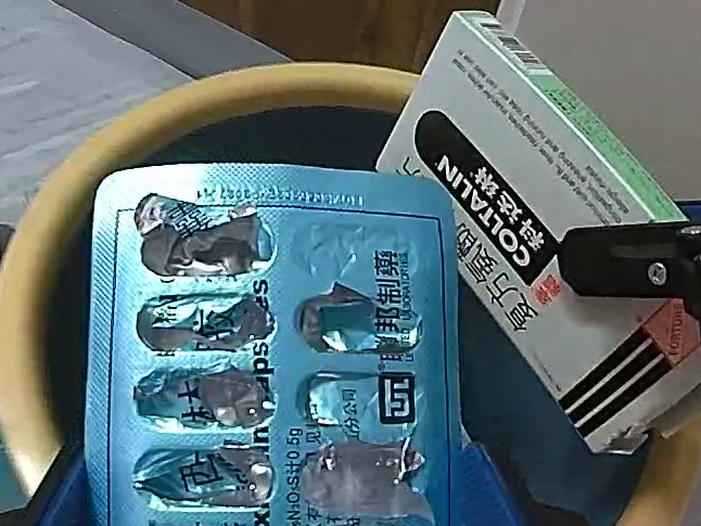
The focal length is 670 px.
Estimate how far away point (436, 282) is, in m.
0.12
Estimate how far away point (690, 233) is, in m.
0.13
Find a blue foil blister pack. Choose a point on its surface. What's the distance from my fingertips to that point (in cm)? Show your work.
Where the fingertips would meet: pixel (273, 461), depth ≈ 13.1 cm
Blue foil blister pack: pixel (273, 435), depth ≈ 10.8 cm
Forward = object depth - fingertip depth = 10.8 - 13.1 = -2.3 cm
Right of the fingertips ≈ 0.0 cm
Down from the fingertips ≈ -1.0 cm
Distance = √(forward² + right² + down²) = √((-2.3)² + 0.0² + (-1.0)²) = 2.5 cm
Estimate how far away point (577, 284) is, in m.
0.17
